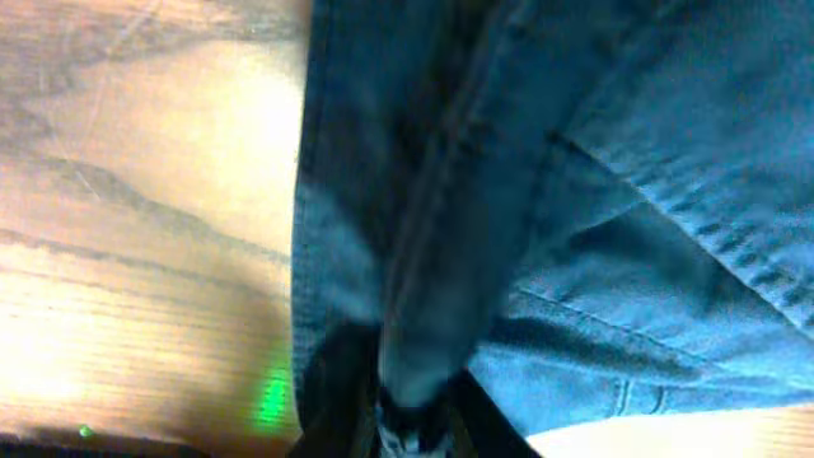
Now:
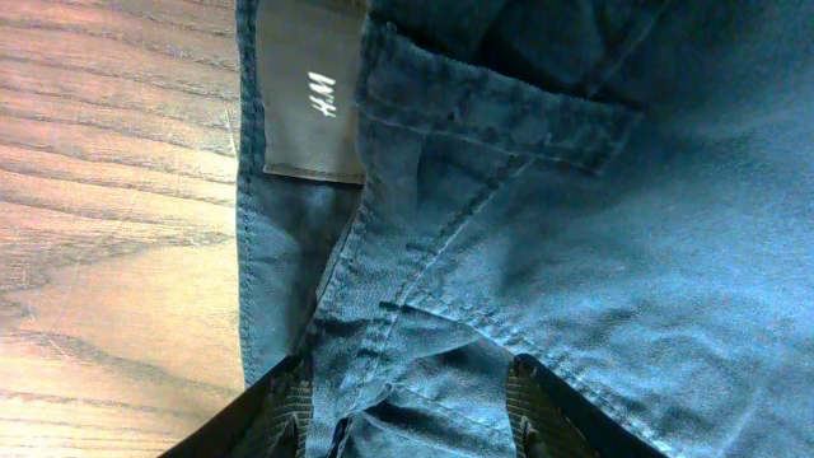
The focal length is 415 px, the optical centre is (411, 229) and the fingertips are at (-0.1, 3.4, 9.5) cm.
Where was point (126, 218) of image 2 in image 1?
out of view
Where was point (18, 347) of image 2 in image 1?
[41, 179]
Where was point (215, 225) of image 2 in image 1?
[283, 10]
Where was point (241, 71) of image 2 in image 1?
out of view
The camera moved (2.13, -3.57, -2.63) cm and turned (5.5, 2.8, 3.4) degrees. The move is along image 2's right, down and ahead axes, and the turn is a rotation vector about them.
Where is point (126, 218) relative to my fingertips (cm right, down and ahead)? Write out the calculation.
Same point in image 1: out of view, so can't triangulate
Depth ≈ 11.3 cm
Right of the camera = (x - centre x) · depth / focal length = (126 - 411) · 11.3 / 415 = -7.8 cm
Down from the camera = (y - centre y) · depth / focal length = (218 - 229) · 11.3 / 415 = -0.3 cm
Offset = (right, down, depth) - fingertips = (-7.8, -0.3, 11.3) - (-0.1, 3.4, 9.5) = (-7.7, -3.7, 1.8) cm
Between the fingers? no
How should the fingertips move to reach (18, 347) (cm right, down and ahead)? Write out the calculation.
Same point in image 1: (41, 179)
Lens distortion: small
Without the rotation = (41, 179) rotated by (-5.5, -2.8, -3.4) degrees = (3, 241)
Parallax in y = 241 - 347 = -106 px
Pixels from centre = 241 - 229 = 12 px
Depth = (focal length · move down - pixels from centre · move ahead) / parallax = (415 · (-3.57) - 12 · (-2.63)) / (-106) = (-1481.55 - (-31.56)) / (-106) = -1449.99 / (-106) = 13.7 cm
Right of the camera ≈ -13.2 cm
Down from the camera ≈ 4.0 cm
Offset = (right, down, depth) - fingertips = (-13.2, 4.0, 13.7) - (-0.1, 3.4, 9.5) = (-13.1, 0.6, 4.2) cm
Between the fingers? no
